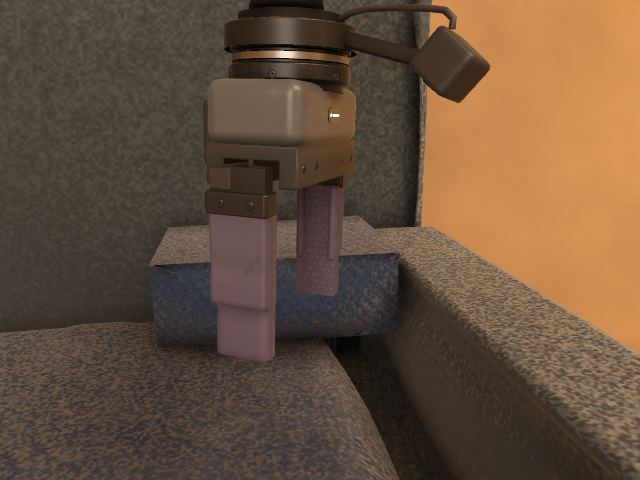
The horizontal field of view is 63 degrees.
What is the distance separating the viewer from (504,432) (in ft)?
1.33

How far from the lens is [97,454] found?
407 mm

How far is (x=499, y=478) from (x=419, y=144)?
1.634 feet

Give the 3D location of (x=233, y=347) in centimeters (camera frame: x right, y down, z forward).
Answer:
(-4.3, 5.3, 25.6)

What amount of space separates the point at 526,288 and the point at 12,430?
1.627 feet

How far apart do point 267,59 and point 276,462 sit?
29.7 cm

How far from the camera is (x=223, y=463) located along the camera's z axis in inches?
15.59

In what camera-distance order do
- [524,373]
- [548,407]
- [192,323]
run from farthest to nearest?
[192,323] > [524,373] > [548,407]

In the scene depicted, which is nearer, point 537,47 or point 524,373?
point 524,373

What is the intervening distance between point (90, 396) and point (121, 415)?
51mm

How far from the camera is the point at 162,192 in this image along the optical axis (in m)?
0.70

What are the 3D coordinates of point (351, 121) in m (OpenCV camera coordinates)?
(0.019, -0.070, 0.306)

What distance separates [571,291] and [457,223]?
52.6 centimetres

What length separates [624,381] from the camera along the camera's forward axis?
35.7cm

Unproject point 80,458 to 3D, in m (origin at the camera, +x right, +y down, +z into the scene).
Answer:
(-0.186, 0.170, 0.402)

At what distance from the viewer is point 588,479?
327 mm

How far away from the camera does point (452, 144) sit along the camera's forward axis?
5.414ft

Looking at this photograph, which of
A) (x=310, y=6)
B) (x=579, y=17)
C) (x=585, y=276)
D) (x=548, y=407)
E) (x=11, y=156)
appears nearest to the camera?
(x=310, y=6)

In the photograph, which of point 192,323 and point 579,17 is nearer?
point 192,323

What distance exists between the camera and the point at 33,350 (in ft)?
1.90

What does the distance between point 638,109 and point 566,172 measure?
312 millimetres

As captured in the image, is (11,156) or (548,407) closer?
(548,407)

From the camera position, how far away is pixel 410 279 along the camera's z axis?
0.60 metres
